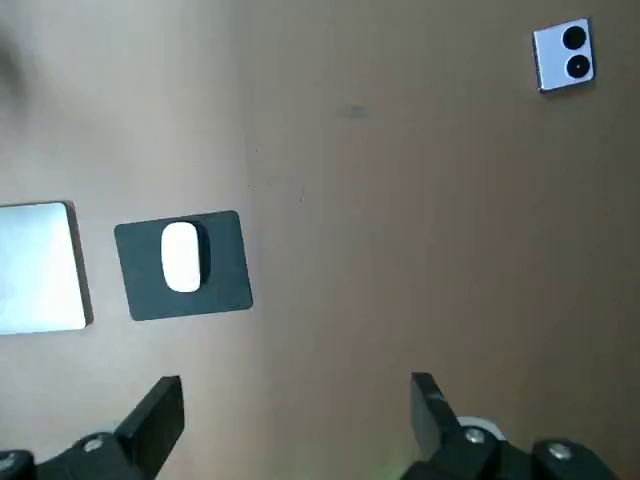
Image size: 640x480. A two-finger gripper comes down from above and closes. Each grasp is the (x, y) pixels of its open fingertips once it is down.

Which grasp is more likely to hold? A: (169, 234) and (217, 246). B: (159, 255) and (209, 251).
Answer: B

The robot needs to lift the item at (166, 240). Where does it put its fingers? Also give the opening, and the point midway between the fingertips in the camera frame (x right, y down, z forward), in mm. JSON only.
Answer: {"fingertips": [[160, 257], [209, 255]], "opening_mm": 81, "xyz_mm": [-220, 24, 622]}

